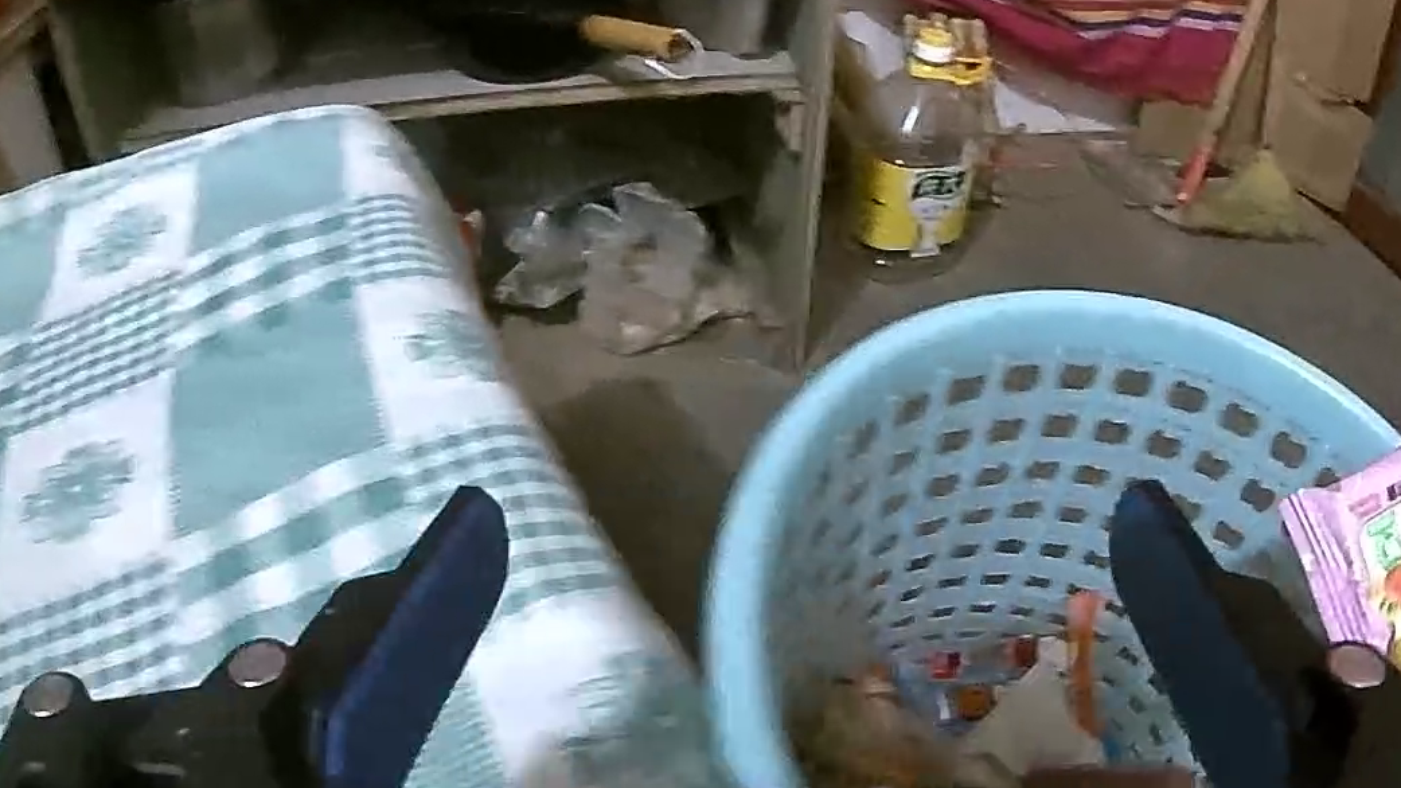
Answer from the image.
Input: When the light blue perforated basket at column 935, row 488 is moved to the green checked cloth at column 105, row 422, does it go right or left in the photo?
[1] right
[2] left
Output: [2] left
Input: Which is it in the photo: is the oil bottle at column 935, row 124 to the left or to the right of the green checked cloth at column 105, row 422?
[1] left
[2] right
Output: [2] right
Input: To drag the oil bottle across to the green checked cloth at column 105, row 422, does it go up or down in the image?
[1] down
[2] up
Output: [1] down
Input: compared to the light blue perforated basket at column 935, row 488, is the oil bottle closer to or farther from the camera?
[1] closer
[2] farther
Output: [2] farther
